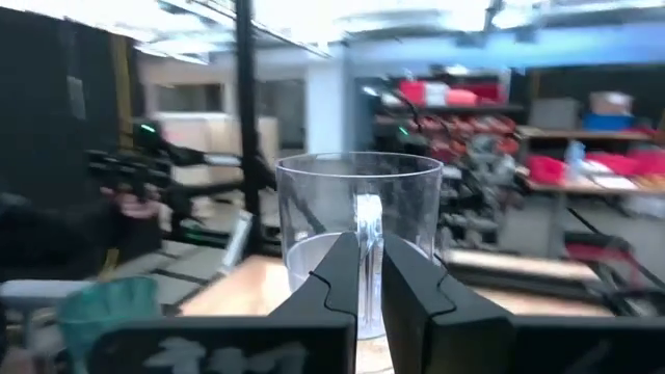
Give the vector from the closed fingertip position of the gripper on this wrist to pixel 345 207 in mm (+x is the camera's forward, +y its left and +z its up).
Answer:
(14, 6, 12)

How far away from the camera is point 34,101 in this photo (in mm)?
1771

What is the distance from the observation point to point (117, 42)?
2216mm

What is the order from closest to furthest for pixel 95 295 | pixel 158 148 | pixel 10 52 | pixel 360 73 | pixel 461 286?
pixel 461 286, pixel 95 295, pixel 158 148, pixel 10 52, pixel 360 73

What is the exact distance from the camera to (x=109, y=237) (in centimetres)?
71.0

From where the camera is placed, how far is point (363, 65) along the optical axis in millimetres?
4048

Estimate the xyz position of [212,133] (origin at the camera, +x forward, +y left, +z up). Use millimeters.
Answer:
(3745, 1360, 617)

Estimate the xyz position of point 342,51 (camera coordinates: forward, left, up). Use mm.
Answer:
(4096, -102, 1679)

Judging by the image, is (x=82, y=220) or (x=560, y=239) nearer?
(x=82, y=220)

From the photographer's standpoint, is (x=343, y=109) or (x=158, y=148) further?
(x=343, y=109)

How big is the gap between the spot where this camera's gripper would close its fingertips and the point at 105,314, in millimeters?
360

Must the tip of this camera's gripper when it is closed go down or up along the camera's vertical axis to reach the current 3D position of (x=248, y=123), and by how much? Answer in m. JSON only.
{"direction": "up", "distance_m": 0.163}

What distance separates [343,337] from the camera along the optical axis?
0.035 m

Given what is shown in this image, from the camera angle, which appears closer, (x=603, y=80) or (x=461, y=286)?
(x=461, y=286)

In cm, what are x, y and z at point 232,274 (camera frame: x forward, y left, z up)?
(71.4, 21.7, -18.4)

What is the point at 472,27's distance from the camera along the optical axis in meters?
3.388

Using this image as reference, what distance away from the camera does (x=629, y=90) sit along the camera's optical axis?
10.080ft

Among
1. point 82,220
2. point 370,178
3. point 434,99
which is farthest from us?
point 434,99

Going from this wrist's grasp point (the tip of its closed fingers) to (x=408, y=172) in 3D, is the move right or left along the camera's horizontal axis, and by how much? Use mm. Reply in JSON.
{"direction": "right", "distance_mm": 26}

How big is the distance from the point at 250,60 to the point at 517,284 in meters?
0.705

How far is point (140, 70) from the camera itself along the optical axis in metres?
2.375

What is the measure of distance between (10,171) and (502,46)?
4068 millimetres

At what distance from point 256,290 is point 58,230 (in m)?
0.422

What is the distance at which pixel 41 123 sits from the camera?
1801 millimetres

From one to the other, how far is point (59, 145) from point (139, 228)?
1648mm

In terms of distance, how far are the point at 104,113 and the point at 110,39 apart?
1.600ft

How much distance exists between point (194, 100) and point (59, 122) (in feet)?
7.740
